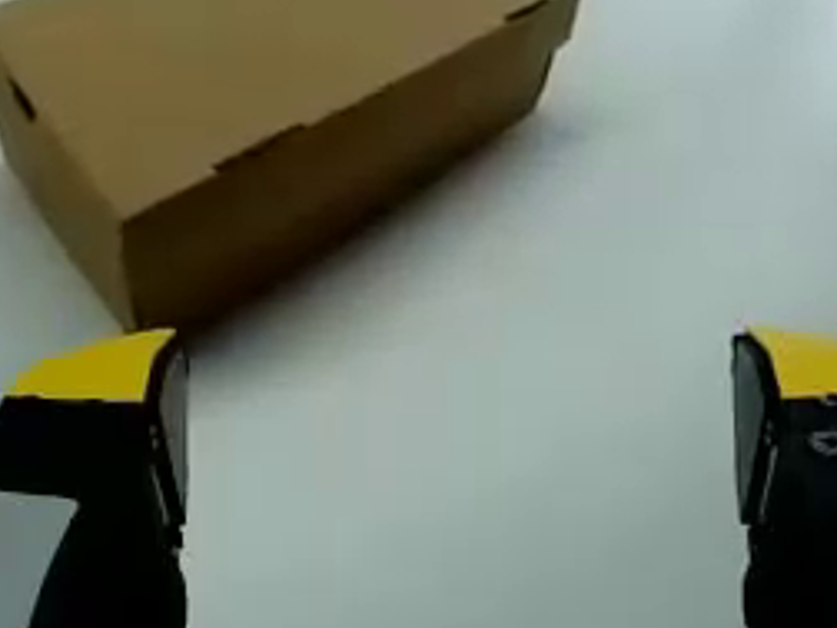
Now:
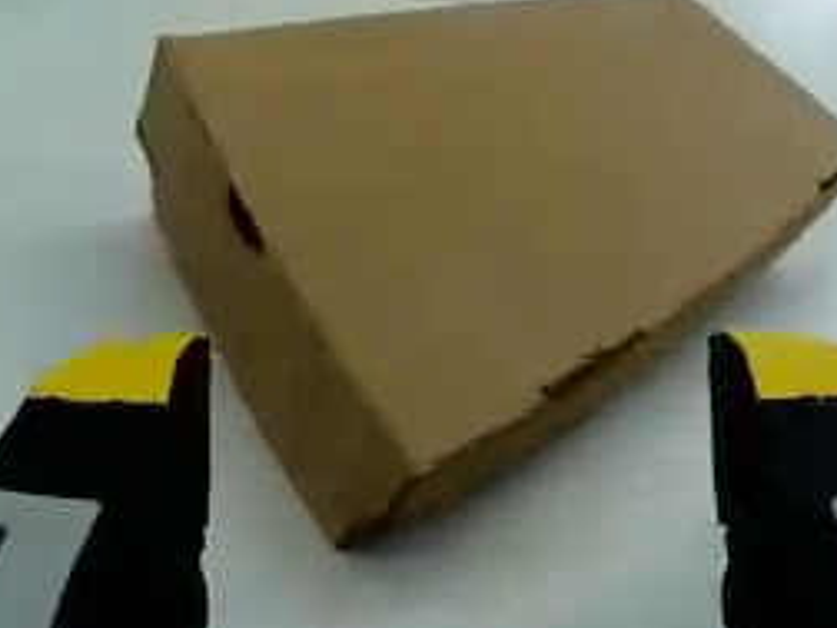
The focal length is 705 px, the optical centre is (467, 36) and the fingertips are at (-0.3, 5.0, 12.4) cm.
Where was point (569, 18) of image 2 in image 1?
out of view
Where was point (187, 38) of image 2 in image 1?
out of view
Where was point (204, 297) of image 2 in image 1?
[50, 216]
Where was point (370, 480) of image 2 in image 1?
[164, 290]
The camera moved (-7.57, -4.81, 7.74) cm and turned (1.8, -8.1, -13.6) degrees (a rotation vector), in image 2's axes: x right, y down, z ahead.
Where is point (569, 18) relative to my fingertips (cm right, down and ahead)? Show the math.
Same point in image 1: out of view, so can't triangulate
Estimated depth ≈ 32.2 cm
Right of the camera = (x − centre x) × depth / focal length = (569 − 467) × 32.2 / 705 = 4.7 cm
Down from the camera = (y − centre y) × depth / focal length = (18 − 36) × 32.2 / 705 = -0.8 cm
From the fingertips = (right, down, depth) − fingertips = (4.7, -0.8, 32.2) − (-0.3, 5.0, 12.4) = (5.0, -5.8, 19.8) cm
If I closed now, would that point be between the fingertips? no
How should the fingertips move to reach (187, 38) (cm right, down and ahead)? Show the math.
Same point in image 1: out of view, so can't triangulate
Estimated depth ≈ 21.9 cm
Right of the camera ≈ -9.2 cm
Down from the camera ≈ 0.1 cm
From the fingertips = (right, down, depth) − fingertips = (-9.2, 0.1, 21.9) − (-0.3, 5.0, 12.4) = (-8.9, -4.9, 9.5) cm
If I closed now, would that point be between the fingertips? no
